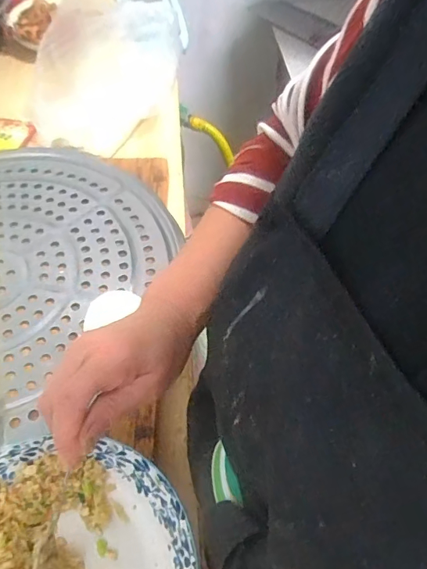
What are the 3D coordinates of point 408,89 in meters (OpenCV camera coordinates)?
(0.069, -0.068, 0.175)

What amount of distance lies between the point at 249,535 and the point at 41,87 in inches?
24.31

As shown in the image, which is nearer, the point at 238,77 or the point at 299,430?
the point at 299,430

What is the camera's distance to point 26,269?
1.604 feet

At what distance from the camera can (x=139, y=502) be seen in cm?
33.1

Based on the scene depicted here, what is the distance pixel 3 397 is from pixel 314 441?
1.080 feet

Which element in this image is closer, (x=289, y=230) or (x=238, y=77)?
(x=289, y=230)

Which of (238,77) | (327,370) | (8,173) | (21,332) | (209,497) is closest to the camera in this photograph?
(327,370)

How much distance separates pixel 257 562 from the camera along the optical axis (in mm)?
236

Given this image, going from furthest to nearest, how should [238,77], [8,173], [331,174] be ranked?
[238,77], [8,173], [331,174]

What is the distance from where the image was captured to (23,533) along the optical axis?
0.996 ft

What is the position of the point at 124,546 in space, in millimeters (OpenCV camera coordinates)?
(-68, 203, 314)

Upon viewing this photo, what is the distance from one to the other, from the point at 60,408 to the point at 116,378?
0.120ft

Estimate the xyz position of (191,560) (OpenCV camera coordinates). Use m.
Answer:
(-0.015, 0.194, 0.287)

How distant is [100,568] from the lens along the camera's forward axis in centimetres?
30.3

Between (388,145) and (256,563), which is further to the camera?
(256,563)

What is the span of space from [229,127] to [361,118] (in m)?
1.479

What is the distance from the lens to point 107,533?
31.7 centimetres

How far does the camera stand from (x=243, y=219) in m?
0.347

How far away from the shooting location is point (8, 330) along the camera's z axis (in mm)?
438

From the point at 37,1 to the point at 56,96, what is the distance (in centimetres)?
38.5

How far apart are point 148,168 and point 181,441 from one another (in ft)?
1.168

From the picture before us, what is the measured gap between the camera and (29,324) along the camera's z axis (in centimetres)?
44.2
